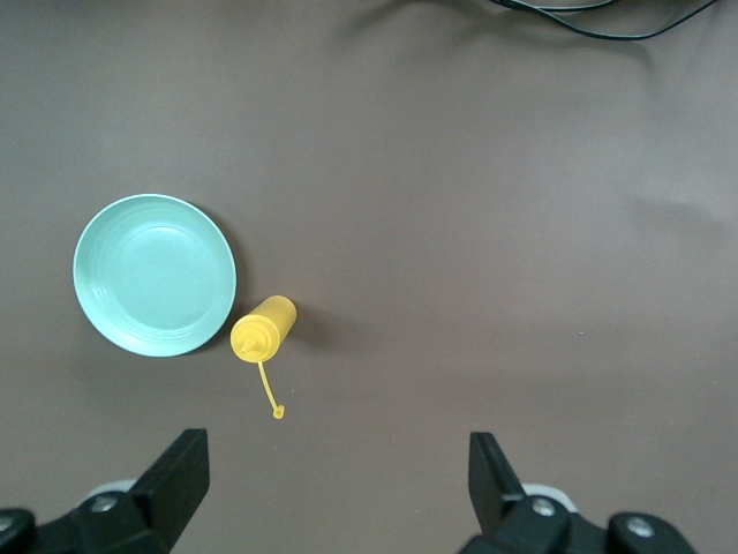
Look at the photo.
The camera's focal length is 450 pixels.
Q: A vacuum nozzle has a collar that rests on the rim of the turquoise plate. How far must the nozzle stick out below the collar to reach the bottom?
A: 1.8 cm
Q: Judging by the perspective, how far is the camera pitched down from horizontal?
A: 83 deg
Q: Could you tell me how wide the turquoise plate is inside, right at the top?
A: 18.9 cm
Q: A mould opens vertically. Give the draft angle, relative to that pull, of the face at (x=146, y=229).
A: 84 deg
